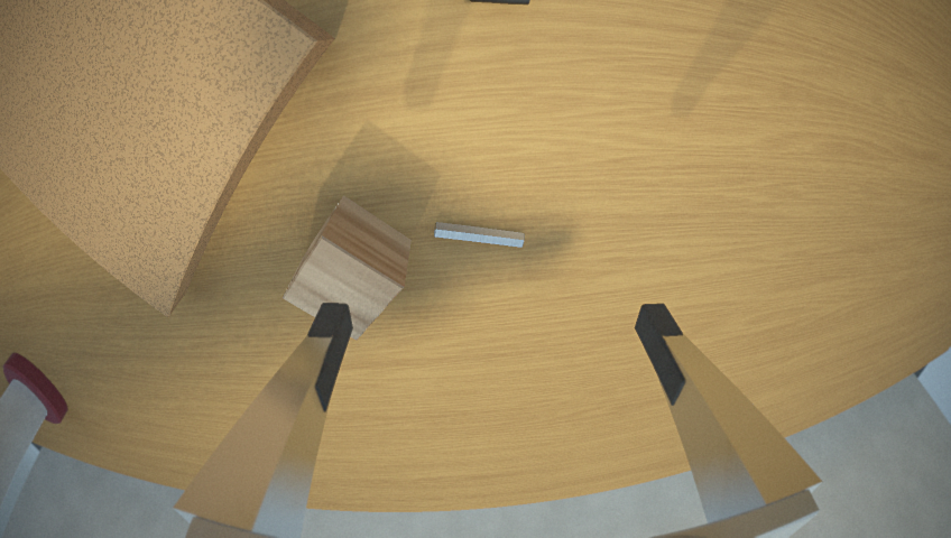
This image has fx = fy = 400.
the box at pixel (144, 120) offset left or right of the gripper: 5 inches to the left
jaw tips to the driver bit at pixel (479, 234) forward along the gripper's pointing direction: 2 inches
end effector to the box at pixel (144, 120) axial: 1 inch
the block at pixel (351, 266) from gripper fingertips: 2 inches
